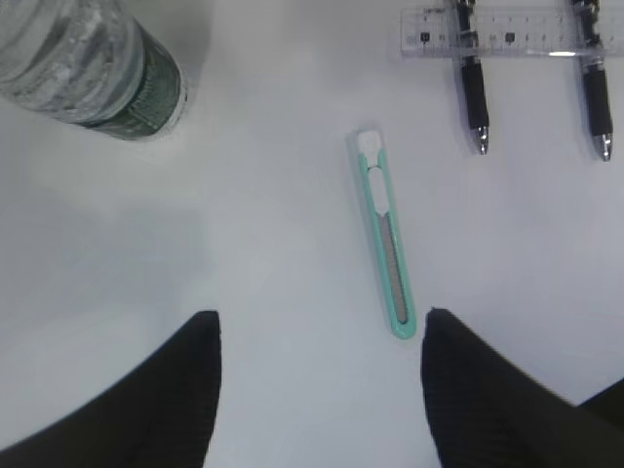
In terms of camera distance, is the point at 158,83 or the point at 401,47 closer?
the point at 158,83

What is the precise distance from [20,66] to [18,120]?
0.16m

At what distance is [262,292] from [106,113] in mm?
140

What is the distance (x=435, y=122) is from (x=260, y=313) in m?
0.16

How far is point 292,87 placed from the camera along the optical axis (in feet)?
0.98

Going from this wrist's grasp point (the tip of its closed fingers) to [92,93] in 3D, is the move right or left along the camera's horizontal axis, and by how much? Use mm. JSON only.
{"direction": "left", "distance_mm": 91}

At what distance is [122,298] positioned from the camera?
30.2 centimetres

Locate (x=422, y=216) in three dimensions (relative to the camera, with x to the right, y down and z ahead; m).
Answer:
(0.068, -0.001, 0.297)

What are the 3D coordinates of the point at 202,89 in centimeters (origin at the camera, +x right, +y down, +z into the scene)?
(-6.8, -8.0, 29.9)

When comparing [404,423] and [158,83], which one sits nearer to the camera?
[158,83]

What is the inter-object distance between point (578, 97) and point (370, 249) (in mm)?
156

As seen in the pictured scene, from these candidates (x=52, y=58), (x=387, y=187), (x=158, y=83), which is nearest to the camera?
(x=52, y=58)

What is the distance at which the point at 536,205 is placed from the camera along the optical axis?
296 millimetres

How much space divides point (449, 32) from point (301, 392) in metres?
0.24

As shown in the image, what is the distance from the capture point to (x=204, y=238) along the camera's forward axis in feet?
0.98

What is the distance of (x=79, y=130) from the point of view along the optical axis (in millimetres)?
301

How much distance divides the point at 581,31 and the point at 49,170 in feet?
1.10

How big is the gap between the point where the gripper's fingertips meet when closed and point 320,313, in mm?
182

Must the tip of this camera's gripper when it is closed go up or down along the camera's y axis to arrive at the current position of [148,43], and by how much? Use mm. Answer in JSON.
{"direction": "up", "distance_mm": 114}

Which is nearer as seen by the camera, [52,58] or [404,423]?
[52,58]

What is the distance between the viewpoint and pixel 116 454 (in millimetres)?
63

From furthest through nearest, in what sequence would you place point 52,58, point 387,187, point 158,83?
point 387,187 > point 158,83 > point 52,58

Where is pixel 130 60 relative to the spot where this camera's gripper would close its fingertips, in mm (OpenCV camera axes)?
(-80, -99, 85)

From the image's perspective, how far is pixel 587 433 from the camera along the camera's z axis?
2.72 inches

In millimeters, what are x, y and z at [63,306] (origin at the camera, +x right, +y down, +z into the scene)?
(-156, 56, 303)

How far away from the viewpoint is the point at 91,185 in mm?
301

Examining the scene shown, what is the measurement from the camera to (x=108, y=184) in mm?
301
